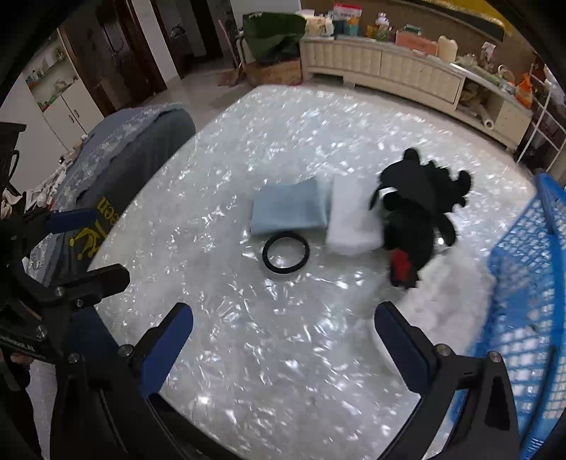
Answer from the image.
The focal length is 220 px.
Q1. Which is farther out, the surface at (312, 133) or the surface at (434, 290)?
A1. the surface at (312, 133)

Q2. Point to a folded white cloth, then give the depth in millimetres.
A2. (351, 220), 206 mm

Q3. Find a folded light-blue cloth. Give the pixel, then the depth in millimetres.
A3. (288, 210), 233 mm

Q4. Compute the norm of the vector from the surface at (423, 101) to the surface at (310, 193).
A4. 1459 mm

